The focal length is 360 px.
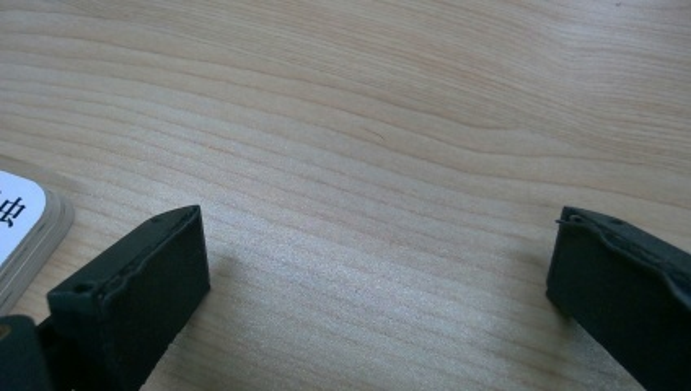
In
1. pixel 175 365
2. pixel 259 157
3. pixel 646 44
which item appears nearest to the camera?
pixel 175 365

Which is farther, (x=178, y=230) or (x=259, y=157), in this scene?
(x=259, y=157)

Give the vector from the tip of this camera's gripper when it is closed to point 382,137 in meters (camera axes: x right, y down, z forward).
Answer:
(0.003, -0.025, 0.004)

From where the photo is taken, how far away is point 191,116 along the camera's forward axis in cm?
12.1

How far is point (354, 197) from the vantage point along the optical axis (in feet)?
0.351

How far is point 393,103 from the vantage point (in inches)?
4.85

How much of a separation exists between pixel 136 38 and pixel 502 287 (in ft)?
0.521

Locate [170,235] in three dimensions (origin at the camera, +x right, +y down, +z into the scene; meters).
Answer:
(-0.035, 0.008, 0.070)

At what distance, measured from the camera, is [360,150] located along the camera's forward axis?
0.115 meters

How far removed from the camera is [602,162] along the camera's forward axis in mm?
112

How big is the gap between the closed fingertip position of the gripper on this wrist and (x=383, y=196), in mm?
9

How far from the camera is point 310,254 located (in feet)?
0.326

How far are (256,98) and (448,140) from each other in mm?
68

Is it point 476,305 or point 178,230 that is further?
point 476,305

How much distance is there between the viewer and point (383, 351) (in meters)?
0.088

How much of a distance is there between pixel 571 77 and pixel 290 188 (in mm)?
109

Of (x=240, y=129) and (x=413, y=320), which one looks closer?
(x=413, y=320)

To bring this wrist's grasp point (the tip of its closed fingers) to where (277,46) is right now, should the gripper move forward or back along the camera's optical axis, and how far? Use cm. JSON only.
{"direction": "forward", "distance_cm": 2.4}

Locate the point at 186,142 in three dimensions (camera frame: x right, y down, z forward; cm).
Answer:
(-5.2, -1.7, 11.7)

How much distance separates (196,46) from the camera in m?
0.137

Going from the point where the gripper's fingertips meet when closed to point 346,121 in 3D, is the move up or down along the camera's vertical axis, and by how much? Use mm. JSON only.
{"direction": "up", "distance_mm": 31}

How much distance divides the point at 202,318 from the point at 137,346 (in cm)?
3.2

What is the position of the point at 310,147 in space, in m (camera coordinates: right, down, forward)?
(-0.011, -0.015, 0.115)

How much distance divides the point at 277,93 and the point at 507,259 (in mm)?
92

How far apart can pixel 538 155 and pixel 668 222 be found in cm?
4.0

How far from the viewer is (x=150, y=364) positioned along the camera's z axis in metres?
0.064

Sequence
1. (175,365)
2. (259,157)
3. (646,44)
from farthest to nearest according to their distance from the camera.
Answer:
(646,44) → (259,157) → (175,365)
